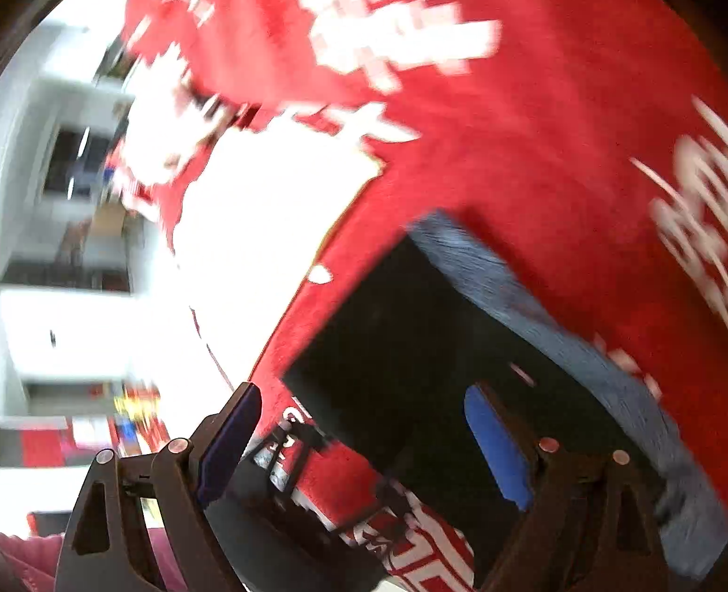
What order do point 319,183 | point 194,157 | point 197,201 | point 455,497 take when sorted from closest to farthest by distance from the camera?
point 455,497 < point 319,183 < point 197,201 < point 194,157

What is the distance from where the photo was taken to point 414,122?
291mm

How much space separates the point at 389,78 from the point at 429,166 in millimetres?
102

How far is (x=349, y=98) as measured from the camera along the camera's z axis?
0.30 m

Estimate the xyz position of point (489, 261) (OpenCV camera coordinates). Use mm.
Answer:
(95, -26, 205)

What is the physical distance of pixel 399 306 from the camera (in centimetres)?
22.5

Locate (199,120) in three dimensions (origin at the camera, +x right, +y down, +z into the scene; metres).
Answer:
(-0.392, -0.427, 0.517)

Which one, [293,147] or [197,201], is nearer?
[293,147]

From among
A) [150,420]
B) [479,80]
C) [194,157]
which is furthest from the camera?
[150,420]

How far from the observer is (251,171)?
40.6cm

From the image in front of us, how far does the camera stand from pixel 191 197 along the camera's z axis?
53.4 cm

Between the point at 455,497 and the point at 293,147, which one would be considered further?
the point at 293,147

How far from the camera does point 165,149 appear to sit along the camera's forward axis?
57.8 cm

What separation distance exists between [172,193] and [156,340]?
159.1 cm

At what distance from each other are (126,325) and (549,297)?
11.098ft

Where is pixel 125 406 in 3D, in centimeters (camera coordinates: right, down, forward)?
(-208.0, 92.8, 173.0)

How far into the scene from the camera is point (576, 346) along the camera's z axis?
15.9 cm

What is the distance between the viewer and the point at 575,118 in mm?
126

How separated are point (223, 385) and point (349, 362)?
28.3cm

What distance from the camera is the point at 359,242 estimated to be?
0.959 feet

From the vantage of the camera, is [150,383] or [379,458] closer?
[379,458]

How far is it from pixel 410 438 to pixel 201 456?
0.17m

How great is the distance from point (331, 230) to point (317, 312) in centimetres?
9.1
